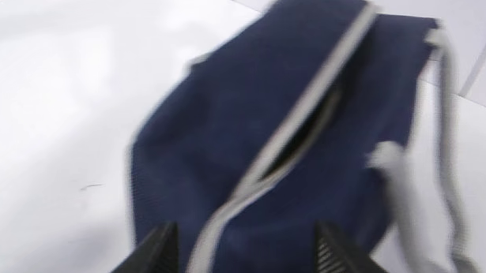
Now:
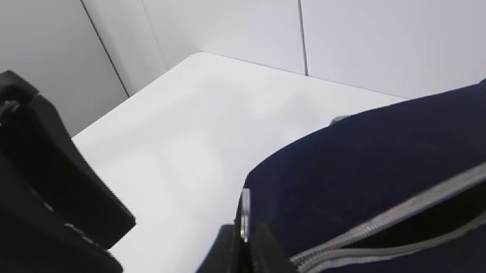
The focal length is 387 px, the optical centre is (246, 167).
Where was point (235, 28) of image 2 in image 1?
out of view
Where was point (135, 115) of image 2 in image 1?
[48, 5]
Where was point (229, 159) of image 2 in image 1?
[142, 60]
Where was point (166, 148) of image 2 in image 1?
[76, 40]
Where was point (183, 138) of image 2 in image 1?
[97, 34]
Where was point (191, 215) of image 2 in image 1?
[92, 101]
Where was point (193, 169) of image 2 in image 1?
[102, 62]
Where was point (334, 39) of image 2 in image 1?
out of view
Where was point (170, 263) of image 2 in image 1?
[60, 138]
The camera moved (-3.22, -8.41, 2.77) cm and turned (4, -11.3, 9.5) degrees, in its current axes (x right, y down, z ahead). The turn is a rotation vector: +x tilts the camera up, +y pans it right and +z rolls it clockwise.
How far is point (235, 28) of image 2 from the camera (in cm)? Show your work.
In image 1: out of view, so can't triangulate
Estimated depth ≈ 73.7 cm
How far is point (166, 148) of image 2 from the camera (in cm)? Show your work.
In image 1: (76, 40)
Lens distortion: small
With the camera's turn undone = (76, 40) rotated by (-4, 11.3, -9.5) degrees = (148, 98)
Shift in y = 98 − 148 = -50 px
Pixels from centre = 98 − 167 = -69 px
Depth = (focal length × move down − pixels from centre × move ahead) / shift = (387 × (-8.41) − (-69) × 2.77) / (-50) = (-3254.67 − (-191.13)) / (-50) = -3063.54 / (-50) = 61.3 cm
